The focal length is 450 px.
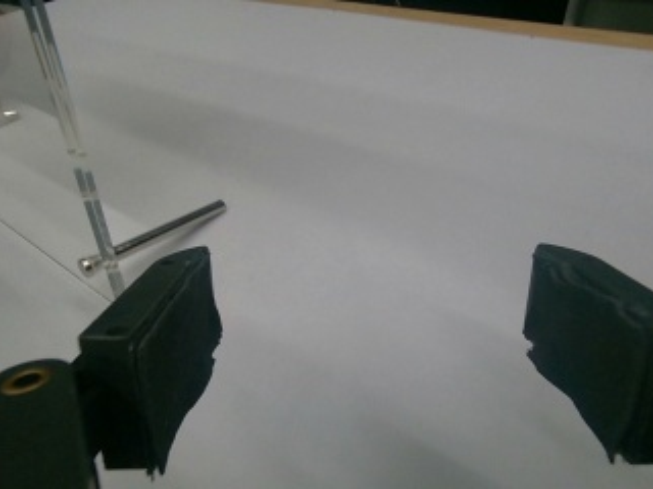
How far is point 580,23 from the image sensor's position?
56.03 inches

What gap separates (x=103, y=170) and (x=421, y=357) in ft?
0.673

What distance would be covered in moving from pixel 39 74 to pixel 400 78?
1.006 feet

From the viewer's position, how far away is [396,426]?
0.133m

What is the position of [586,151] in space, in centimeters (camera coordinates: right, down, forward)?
(13.8, -4.9, 23.2)

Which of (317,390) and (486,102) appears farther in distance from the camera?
(486,102)

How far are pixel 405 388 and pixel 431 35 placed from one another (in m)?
0.335

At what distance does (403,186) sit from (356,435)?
0.129 metres

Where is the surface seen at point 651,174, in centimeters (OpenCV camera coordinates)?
(16.0, -3.5, 21.5)

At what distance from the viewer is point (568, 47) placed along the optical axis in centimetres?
33.7

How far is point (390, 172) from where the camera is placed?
0.232 m

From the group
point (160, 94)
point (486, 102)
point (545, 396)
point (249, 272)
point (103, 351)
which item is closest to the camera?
point (103, 351)

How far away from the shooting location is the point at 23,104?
0.333 m

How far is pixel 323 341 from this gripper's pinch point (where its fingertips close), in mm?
54

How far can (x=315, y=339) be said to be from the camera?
15.8cm

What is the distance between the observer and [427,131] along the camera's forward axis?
259 mm

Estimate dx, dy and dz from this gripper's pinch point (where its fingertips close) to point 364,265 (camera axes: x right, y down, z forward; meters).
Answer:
(0.005, 0.002, 0.072)

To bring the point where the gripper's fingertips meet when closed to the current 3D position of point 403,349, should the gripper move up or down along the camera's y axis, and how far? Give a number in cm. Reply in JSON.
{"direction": "down", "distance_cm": 3.0}

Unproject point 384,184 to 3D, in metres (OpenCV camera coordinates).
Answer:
(0.029, -0.030, 0.224)

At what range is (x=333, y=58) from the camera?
14.06 inches

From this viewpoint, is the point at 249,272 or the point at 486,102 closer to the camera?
the point at 249,272

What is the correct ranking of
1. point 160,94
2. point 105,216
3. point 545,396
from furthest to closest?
point 160,94
point 105,216
point 545,396

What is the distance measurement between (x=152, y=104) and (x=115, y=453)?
296 millimetres

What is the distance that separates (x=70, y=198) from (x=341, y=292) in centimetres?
15.9

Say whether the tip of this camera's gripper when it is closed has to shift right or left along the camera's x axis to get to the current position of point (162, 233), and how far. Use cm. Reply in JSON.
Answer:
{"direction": "left", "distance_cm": 8.4}

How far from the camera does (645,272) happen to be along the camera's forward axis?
6.66 inches
